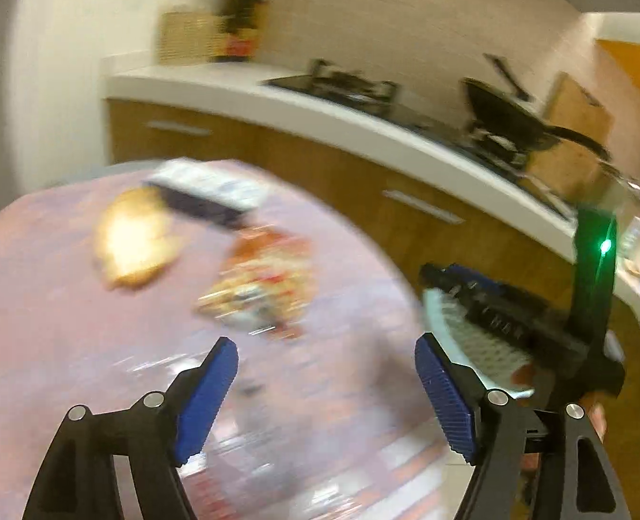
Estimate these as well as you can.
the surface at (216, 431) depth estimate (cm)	16.4
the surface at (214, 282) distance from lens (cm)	25.6
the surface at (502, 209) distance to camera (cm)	43.5
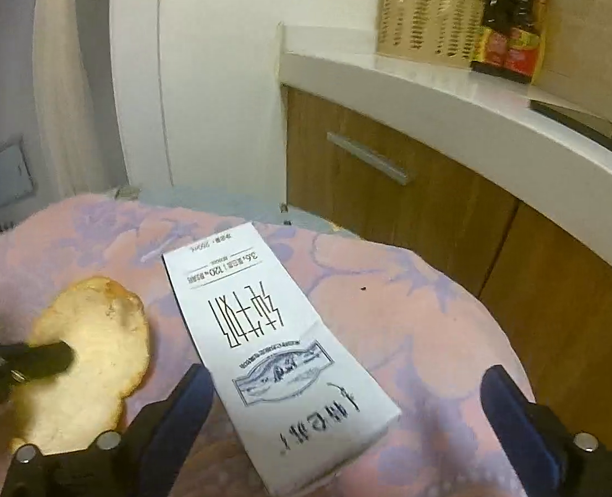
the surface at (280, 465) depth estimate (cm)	9.3
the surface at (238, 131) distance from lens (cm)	49.0
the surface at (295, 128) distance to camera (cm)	49.6
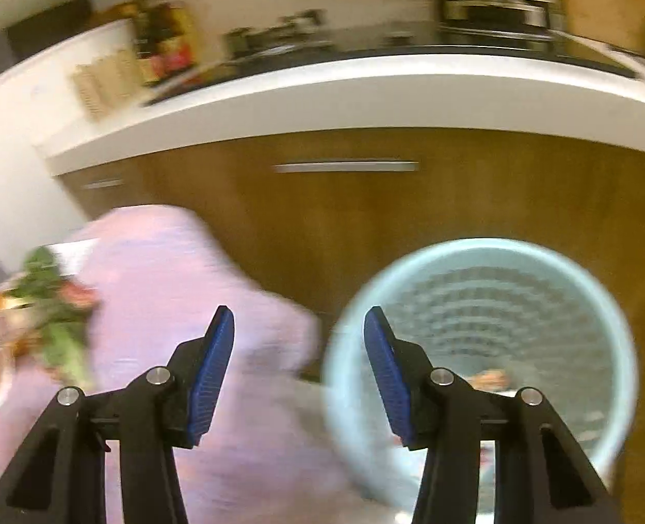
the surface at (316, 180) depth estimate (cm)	35.3
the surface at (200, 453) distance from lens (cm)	15.9
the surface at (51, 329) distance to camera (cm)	20.6
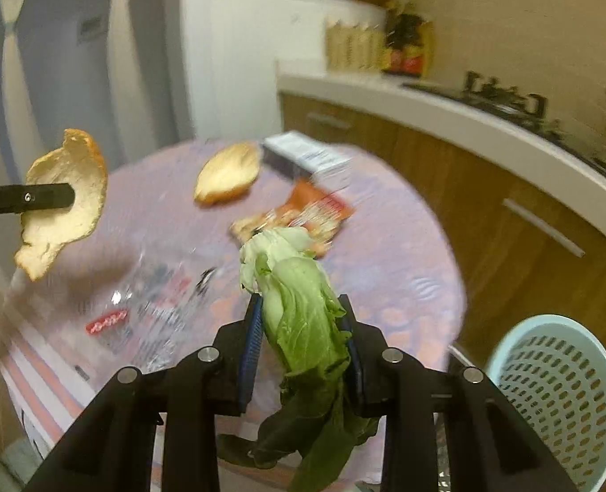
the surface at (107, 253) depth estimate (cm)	25.6
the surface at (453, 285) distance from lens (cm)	21.9
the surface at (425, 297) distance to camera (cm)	20.8
